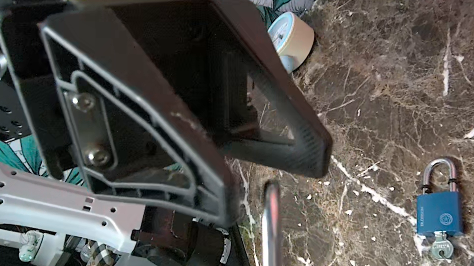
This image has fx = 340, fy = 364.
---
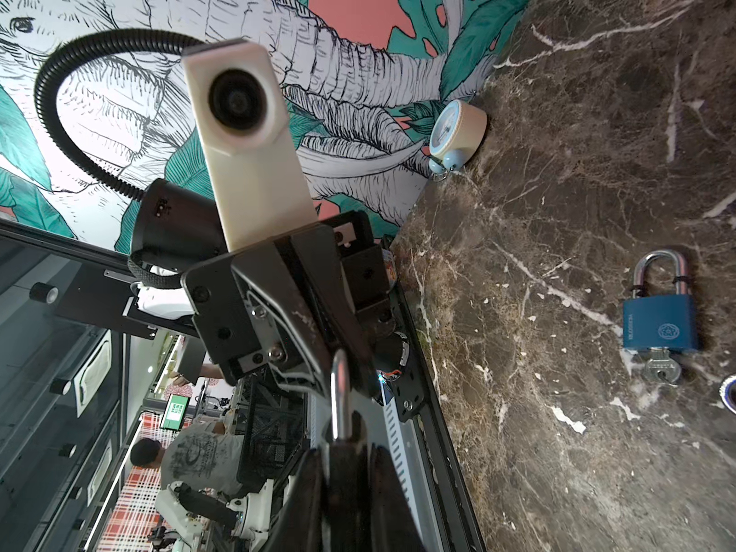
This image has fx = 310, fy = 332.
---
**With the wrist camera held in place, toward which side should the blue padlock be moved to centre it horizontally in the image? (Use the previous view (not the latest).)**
left

